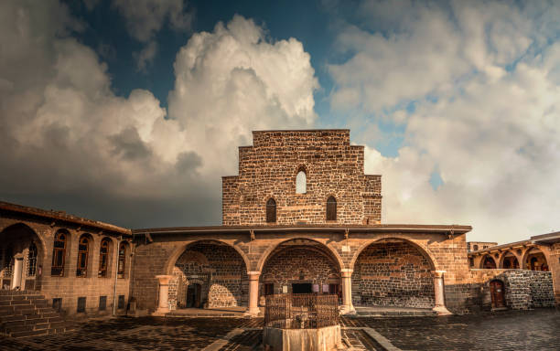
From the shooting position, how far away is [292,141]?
2294cm

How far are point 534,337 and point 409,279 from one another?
9559mm

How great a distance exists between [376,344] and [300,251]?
10898mm

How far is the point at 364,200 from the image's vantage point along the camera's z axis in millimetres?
22688

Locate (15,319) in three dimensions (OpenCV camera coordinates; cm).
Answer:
(-853, 464, 1212)

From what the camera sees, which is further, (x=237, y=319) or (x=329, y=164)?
(x=329, y=164)

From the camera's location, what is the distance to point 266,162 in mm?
22828

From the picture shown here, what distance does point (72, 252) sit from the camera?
1616 centimetres

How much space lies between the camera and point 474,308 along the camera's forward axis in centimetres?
1769

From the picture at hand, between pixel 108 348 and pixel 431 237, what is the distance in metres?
14.5

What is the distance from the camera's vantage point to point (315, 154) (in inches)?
895

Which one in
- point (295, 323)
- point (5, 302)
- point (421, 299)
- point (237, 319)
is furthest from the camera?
point (421, 299)

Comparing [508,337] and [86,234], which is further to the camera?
[86,234]

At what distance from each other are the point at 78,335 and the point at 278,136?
14.7 metres

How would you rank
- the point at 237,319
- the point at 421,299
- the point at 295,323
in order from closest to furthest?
the point at 295,323 < the point at 237,319 < the point at 421,299

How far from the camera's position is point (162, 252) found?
61.3ft

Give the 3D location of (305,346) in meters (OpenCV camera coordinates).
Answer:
(0.59, 4.00, 8.79)

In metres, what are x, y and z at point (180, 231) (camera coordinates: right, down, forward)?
(-4.76, 2.70, 18.06)

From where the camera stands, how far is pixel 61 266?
15914 millimetres

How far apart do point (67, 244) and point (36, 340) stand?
5519 millimetres

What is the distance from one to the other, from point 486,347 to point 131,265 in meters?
15.9

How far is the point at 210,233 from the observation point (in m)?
18.2

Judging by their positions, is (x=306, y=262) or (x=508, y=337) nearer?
(x=508, y=337)
